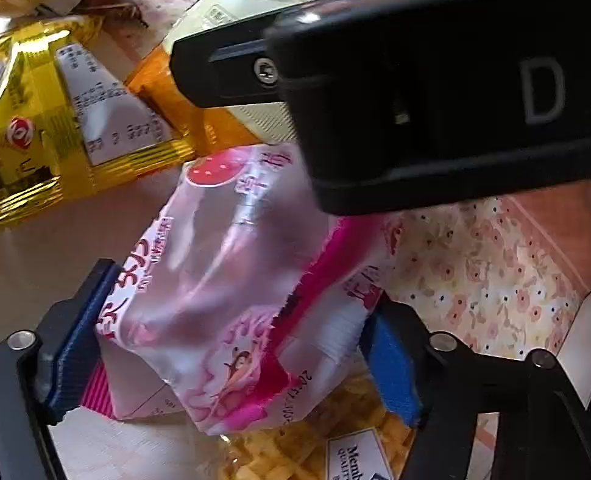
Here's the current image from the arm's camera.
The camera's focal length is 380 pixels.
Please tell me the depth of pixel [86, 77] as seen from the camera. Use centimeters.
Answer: 10.6 cm
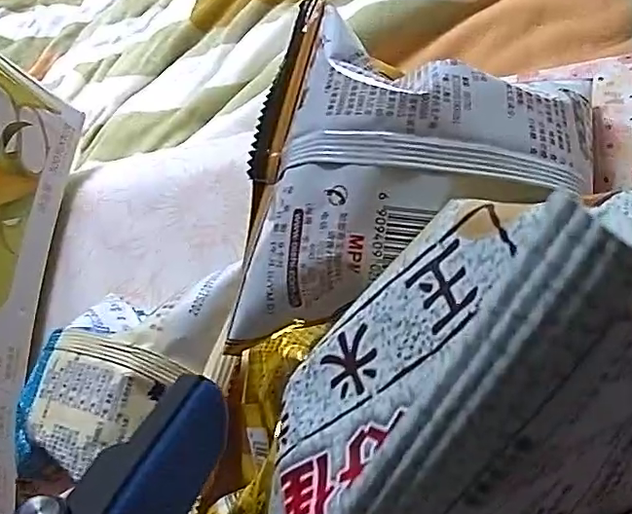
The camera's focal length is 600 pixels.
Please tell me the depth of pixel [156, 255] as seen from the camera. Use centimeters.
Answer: 29.5 cm
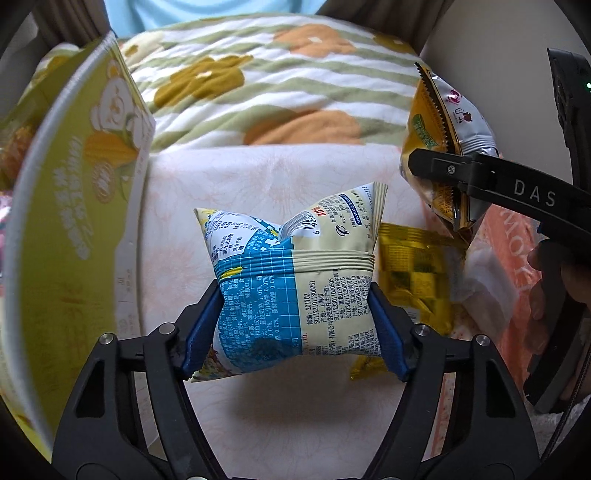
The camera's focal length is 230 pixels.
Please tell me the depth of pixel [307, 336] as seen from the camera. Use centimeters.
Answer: 9.1 cm
